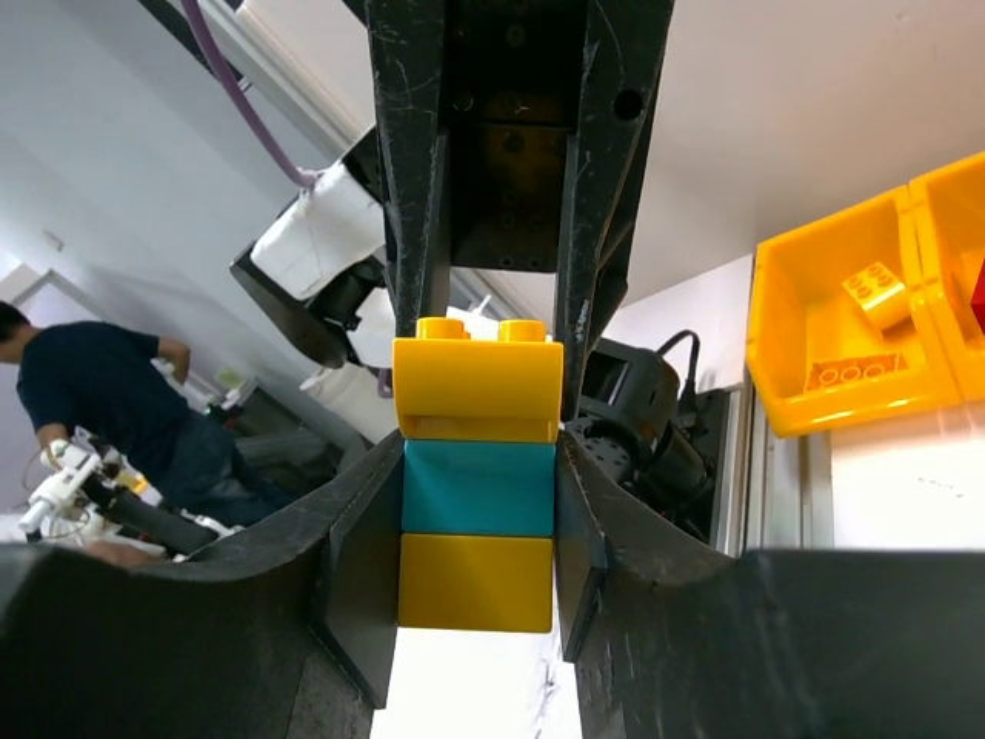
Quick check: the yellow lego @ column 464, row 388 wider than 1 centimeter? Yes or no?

Yes.

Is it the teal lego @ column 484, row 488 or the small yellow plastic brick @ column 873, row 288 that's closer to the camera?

teal lego

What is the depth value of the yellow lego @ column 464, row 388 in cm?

12.0

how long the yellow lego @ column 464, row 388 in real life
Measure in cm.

3.3

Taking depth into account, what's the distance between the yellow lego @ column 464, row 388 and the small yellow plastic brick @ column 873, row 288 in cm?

45.3

